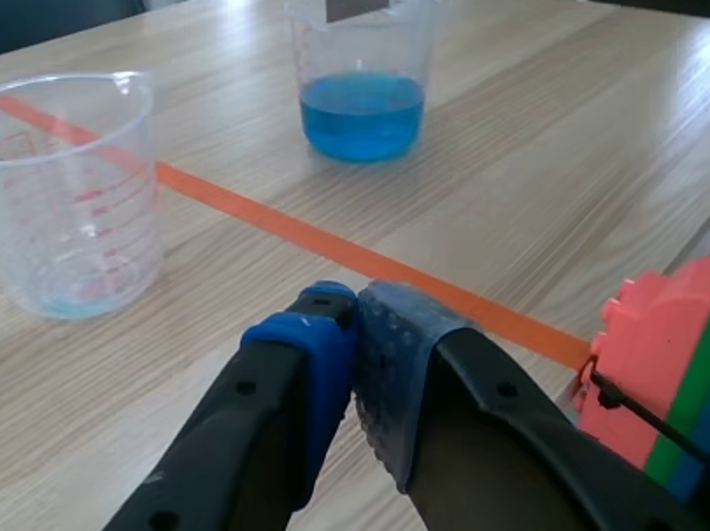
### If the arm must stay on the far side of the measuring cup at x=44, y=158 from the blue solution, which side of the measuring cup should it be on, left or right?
left

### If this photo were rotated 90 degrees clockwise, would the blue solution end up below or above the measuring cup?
below

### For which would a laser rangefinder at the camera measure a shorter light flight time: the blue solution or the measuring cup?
the measuring cup

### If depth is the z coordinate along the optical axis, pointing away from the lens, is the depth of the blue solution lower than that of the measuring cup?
no

